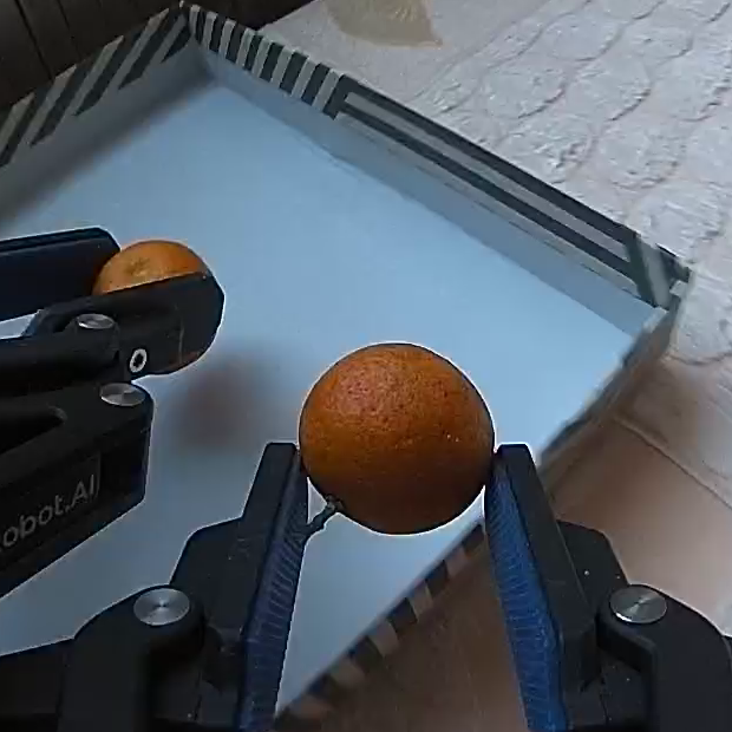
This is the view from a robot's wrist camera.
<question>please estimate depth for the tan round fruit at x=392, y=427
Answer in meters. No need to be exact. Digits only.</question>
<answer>0.11</answer>
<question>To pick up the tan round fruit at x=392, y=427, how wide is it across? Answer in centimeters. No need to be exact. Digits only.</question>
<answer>3</answer>
